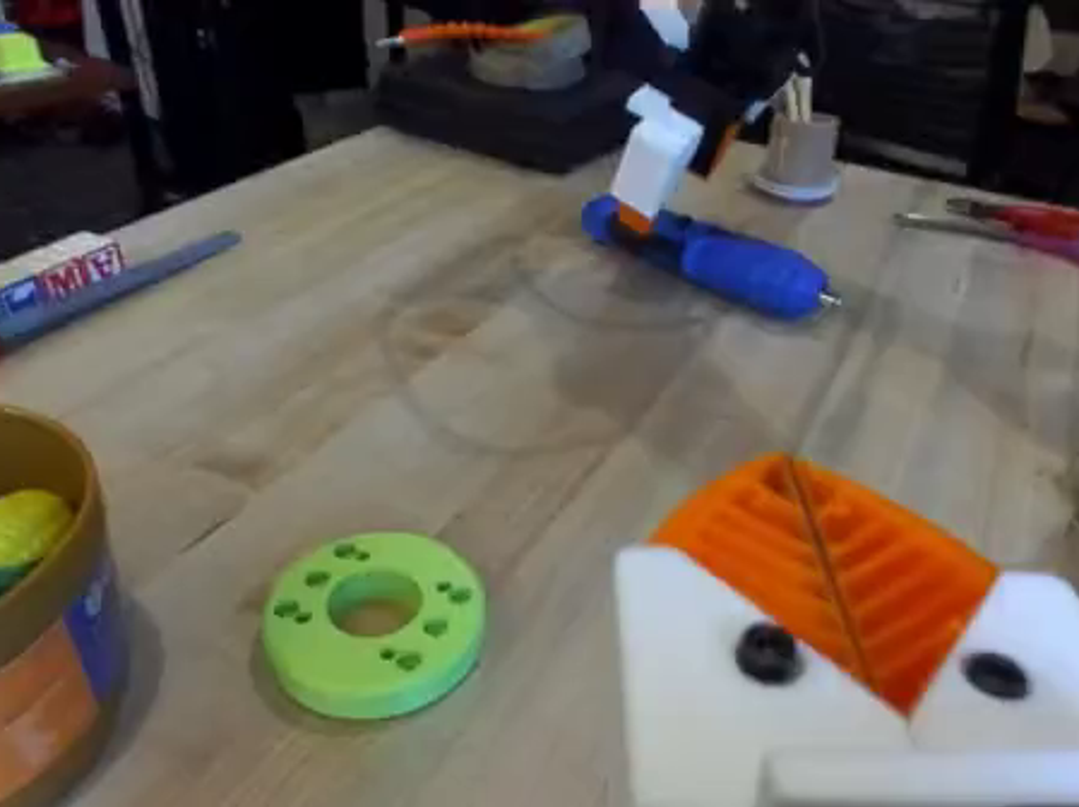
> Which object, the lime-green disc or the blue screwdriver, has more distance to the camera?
blue screwdriver
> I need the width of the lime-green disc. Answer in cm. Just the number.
8.6
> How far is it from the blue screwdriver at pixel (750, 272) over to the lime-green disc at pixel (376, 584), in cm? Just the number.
35.6
